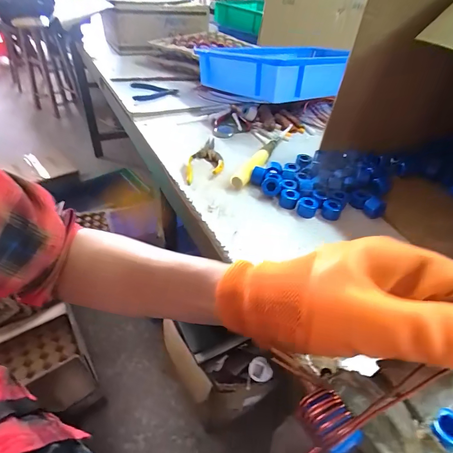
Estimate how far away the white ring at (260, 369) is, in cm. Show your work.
Opposite edges: (260, 356), (260, 383)
True span across the line of sight ≈ 5.7 cm
Span in pixels = 383 - 356 = 27 px
Focal length ≈ 310 px
Depth = focal length * true span / span in pixels = 310 * 5.7 / 27 = 65.4 cm
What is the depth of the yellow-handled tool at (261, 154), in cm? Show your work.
Opposite edges: (292, 125), (232, 187)
True span across the line of sight ≈ 15.2 cm
Span in pixels = sqrt((292 - 232)^2 + (187 - 125)^2) = 86 px
Depth = focal length * true span / span in pixels = 310 * 15.2 / 86 = 54.8 cm
